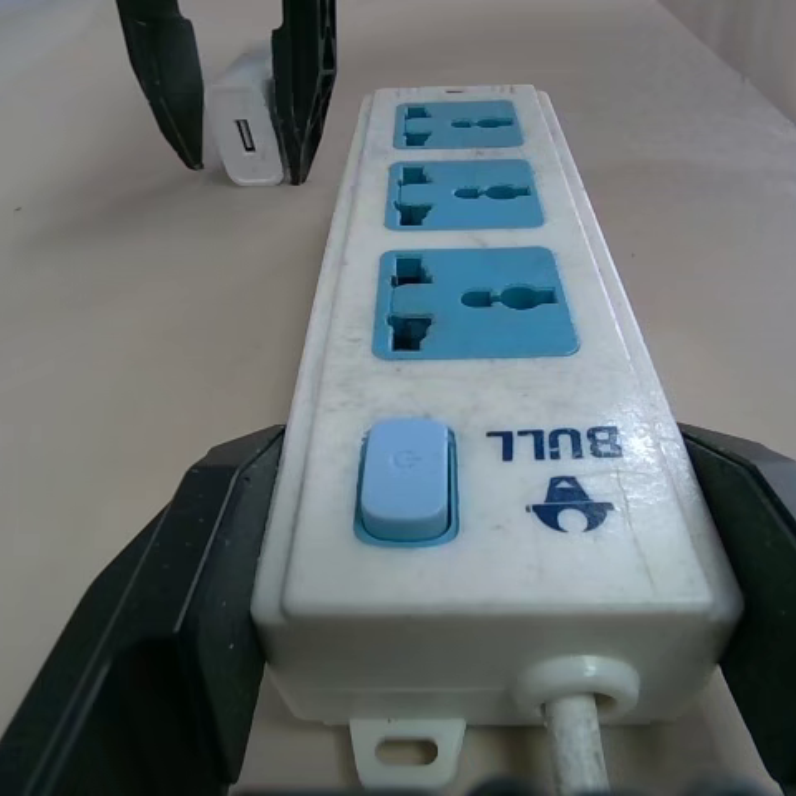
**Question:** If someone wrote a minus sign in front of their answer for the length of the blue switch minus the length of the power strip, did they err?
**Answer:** no

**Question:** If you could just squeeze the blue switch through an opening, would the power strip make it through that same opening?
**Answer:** no

